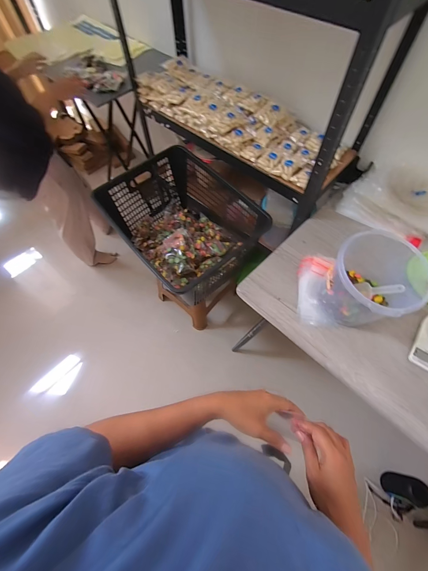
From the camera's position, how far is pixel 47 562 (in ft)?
0.487

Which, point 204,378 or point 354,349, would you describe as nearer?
point 354,349

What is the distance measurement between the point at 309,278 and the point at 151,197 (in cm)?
76.5

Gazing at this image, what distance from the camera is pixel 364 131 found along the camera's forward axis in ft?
2.870

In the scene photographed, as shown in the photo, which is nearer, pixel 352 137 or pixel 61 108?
pixel 352 137

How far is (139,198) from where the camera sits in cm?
111.8

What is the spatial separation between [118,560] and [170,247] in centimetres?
90.7

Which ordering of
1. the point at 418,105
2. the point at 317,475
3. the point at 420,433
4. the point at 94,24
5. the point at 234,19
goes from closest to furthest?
1. the point at 317,475
2. the point at 420,433
3. the point at 418,105
4. the point at 234,19
5. the point at 94,24

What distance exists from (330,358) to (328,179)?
563 millimetres

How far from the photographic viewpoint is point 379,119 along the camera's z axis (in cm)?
84.2

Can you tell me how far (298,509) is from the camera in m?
0.271

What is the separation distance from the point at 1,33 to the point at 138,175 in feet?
5.273

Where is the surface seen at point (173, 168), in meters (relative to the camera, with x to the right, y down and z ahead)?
(-0.171, -0.496, 1.118)

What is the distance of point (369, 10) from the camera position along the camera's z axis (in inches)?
18.60

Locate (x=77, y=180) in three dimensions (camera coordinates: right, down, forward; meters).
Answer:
(-0.630, -0.484, 1.218)

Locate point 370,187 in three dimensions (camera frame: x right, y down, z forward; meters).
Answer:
(0.504, -0.315, 0.848)

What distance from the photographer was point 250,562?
0.611ft

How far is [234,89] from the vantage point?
0.982m

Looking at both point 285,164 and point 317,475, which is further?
point 285,164

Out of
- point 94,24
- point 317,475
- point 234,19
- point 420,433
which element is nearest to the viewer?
point 317,475

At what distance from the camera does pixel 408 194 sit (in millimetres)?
817

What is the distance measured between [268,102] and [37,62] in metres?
0.996

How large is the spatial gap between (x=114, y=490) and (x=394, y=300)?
770mm
